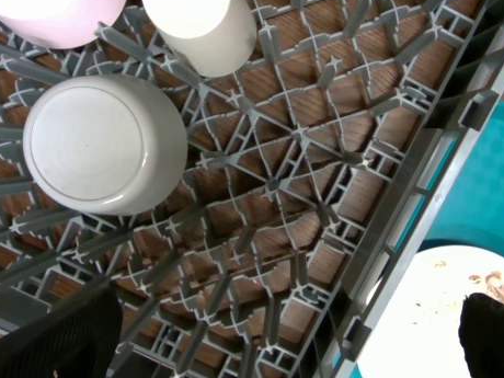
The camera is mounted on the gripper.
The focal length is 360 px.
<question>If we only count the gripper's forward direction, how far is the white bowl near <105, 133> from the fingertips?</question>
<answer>About 168 millimetres, forward only.</answer>
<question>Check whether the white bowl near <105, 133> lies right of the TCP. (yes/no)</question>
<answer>no</answer>
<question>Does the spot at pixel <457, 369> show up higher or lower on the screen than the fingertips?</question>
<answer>In the image, the spot at pixel <457, 369> appears lower than the fingertips.</answer>
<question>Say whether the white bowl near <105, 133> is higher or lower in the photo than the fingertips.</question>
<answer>In the photo, the white bowl near <105, 133> appears higher than the fingertips.</answer>
